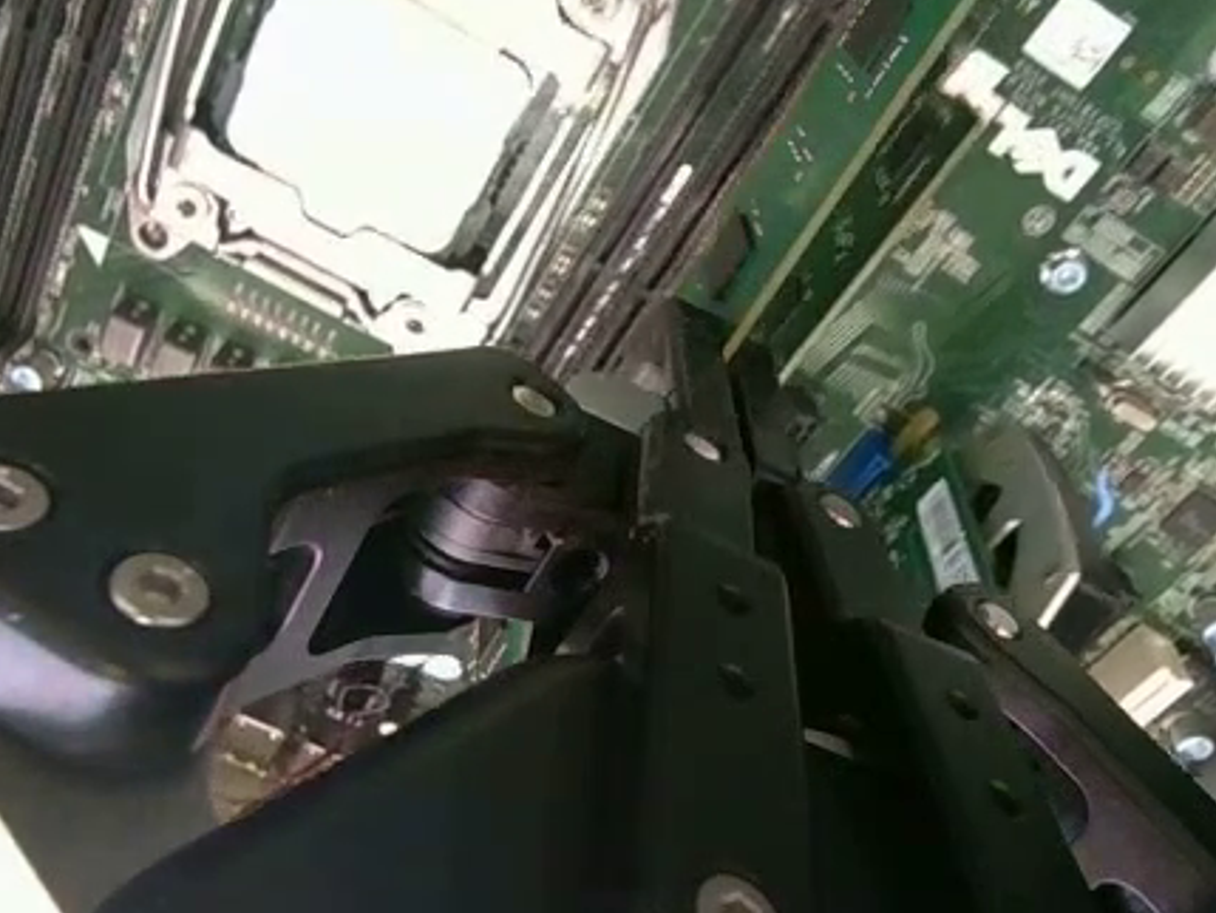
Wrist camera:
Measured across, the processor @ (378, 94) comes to 1.8 in.
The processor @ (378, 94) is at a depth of 7.4 in.
